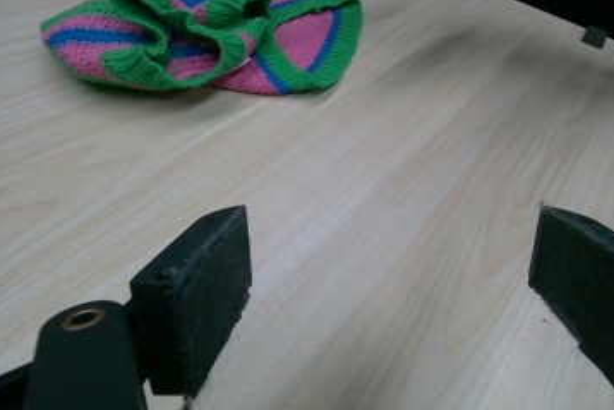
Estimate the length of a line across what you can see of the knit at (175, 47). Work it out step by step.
True span ≈ 18.9 cm
Opposite edges: (47, 47), (355, 47)
Span in the image = 355 - 47 = 308 px
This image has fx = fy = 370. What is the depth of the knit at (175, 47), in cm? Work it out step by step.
Distance from the camera = focal length · true span / span in the image = 370 · 18.9 / 308 = 22.7 cm
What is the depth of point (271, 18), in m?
0.28
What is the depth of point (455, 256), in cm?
17.7
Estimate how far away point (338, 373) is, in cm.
13.6
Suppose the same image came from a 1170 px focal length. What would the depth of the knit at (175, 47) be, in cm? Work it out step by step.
Distance from the camera = focal length · true span / span in the image = 1170 · 18.9 / 308 = 71.8 cm
